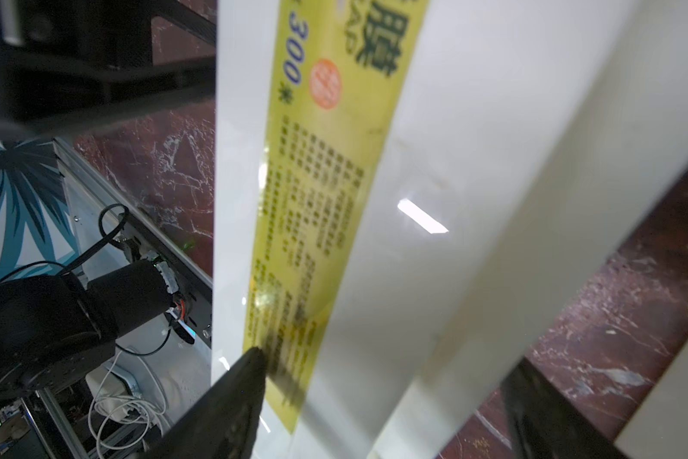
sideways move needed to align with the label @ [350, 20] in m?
0.006 metres left.
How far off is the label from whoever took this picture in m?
0.050 metres.
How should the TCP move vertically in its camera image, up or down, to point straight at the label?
Up.
